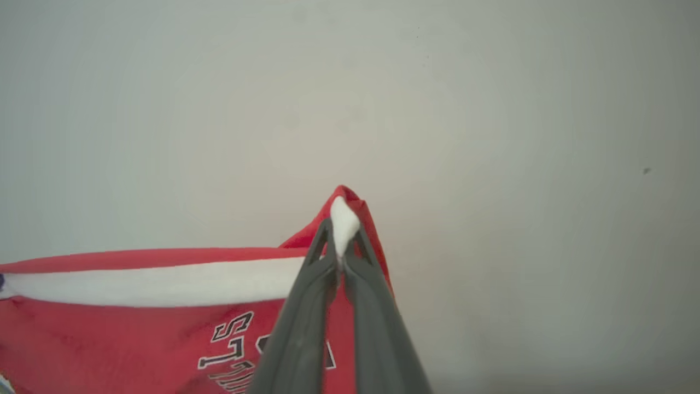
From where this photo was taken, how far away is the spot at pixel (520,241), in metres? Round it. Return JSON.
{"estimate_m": 0.31}
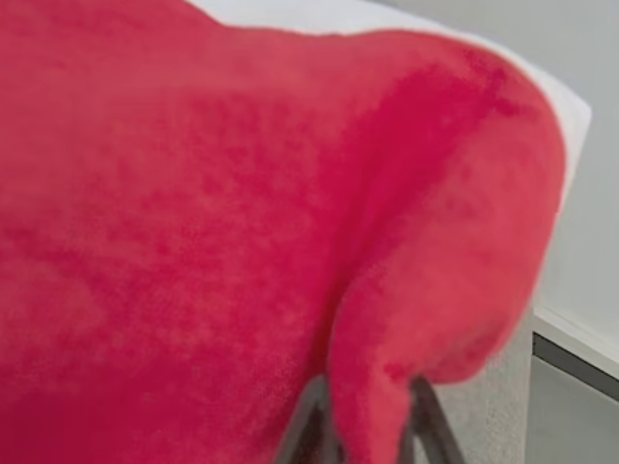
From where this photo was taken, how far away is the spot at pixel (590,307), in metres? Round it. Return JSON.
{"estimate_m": 0.70}
